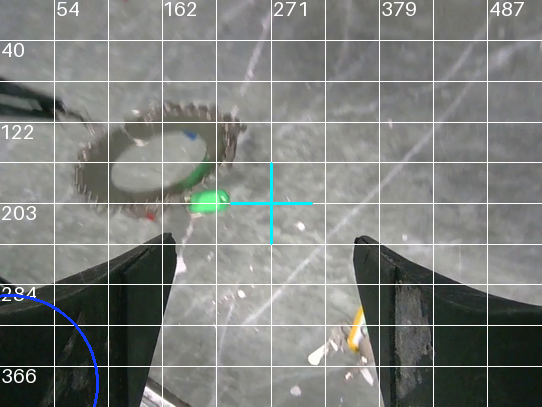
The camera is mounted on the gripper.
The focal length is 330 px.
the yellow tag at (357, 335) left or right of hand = right
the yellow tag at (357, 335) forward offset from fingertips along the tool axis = 1.7 centimetres
